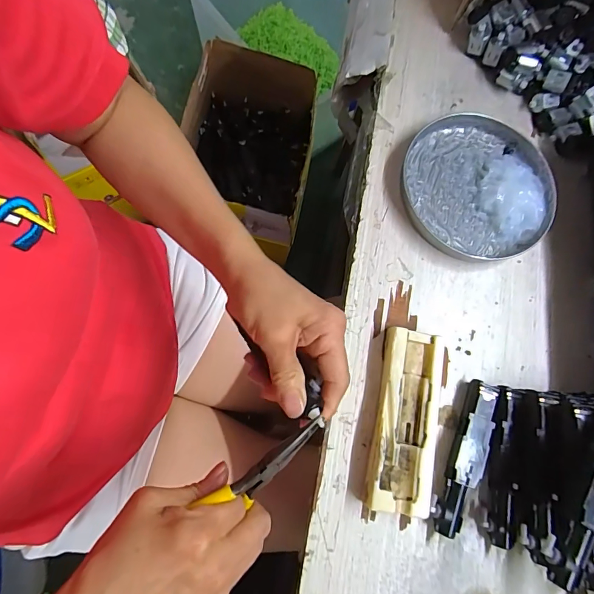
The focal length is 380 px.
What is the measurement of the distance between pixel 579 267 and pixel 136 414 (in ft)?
1.46

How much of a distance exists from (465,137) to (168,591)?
0.43 meters

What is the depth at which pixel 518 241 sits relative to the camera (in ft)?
1.18

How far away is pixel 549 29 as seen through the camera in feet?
1.26

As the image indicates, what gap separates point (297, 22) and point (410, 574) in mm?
1327

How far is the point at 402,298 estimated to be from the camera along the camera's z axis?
13.50 inches

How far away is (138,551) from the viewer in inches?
7.58

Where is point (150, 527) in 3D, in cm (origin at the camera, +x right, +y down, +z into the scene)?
(-7.6, 11.9, 19.9)

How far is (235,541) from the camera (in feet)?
0.70

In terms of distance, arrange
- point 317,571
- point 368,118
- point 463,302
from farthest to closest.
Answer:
point 368,118, point 463,302, point 317,571

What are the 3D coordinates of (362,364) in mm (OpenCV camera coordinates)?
(55, 57, 326)

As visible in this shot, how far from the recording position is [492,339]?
34.4 centimetres

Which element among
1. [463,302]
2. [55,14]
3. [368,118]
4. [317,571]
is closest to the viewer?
[55,14]

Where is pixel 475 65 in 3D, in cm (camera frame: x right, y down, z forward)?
(18.8, -24.3, 40.5)

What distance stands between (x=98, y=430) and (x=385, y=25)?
47.9 centimetres

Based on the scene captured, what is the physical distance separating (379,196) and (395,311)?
0.360ft

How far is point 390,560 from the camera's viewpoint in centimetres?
29.5

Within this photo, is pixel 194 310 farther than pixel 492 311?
Yes

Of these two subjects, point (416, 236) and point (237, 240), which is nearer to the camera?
point (237, 240)

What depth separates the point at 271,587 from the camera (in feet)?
2.52

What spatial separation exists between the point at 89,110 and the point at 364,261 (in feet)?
0.76

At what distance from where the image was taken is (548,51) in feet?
1.26

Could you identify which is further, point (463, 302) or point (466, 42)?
point (466, 42)
